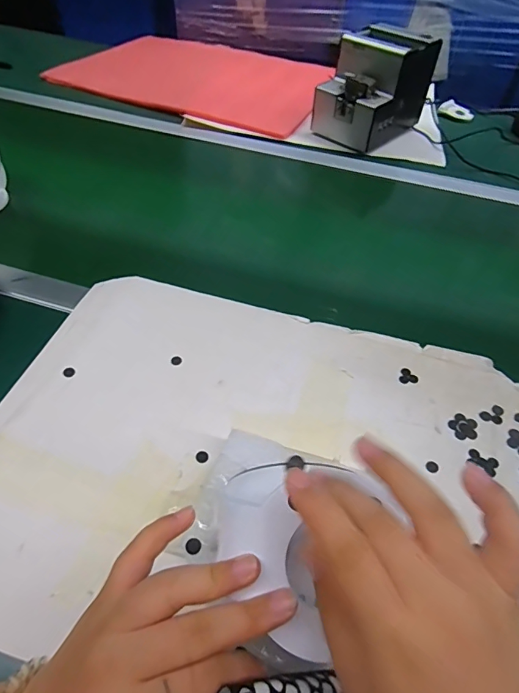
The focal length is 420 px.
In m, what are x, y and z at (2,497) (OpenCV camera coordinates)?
(-0.201, 0.117, 0.331)

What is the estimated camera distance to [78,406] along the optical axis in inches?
15.23

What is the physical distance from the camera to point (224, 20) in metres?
1.02

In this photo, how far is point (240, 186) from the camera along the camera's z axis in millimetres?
1136

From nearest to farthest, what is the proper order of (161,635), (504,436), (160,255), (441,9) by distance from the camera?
(161,635) → (504,436) → (441,9) → (160,255)

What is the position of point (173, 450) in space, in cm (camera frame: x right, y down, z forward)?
(-7.4, 8.9, 36.6)

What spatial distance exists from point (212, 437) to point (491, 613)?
9.99 inches

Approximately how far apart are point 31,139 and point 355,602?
927mm

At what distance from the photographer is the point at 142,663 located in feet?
0.57

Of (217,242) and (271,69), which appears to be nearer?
(271,69)

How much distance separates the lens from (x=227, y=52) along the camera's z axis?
3.339ft

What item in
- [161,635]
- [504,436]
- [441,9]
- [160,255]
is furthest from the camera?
[160,255]

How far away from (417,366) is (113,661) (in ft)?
1.18

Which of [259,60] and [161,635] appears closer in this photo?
[161,635]

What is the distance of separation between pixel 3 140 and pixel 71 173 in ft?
0.48

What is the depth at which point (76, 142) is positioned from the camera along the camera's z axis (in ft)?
2.83

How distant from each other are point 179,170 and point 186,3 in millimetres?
390

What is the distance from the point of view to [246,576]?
0.641 feet

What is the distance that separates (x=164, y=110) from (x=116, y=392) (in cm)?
64.1

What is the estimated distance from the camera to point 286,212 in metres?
1.20

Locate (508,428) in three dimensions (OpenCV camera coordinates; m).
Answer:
(0.233, 0.076, 0.397)

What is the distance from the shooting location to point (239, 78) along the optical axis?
940mm

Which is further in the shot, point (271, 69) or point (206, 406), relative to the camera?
point (271, 69)
